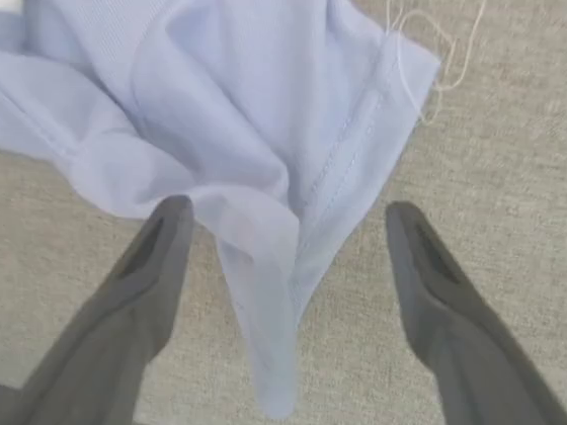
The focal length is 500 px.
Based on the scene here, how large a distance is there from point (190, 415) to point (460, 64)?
0.493 ft

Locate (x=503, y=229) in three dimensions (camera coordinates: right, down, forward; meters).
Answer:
(0.069, 0.005, 0.159)

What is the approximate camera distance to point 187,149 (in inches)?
6.19

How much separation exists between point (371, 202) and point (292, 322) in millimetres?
47

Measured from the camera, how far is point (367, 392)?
175 mm

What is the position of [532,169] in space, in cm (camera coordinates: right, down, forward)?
(7.7, -1.3, 15.5)

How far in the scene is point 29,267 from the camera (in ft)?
0.588

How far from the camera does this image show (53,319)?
0.595 feet

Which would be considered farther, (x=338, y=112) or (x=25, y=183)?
(x=25, y=183)

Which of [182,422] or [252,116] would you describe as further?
[182,422]

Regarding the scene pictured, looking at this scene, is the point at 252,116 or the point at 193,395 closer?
the point at 252,116

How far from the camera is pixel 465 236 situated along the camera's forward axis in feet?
0.527

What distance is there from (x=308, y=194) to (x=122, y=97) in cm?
6.8

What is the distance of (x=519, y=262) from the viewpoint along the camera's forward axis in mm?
160

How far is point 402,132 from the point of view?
154mm

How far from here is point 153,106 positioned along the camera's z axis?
6.12 inches

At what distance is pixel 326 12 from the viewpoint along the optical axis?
148 mm

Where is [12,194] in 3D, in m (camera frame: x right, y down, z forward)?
(-0.097, -0.006, 0.175)

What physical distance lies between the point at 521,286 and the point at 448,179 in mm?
41
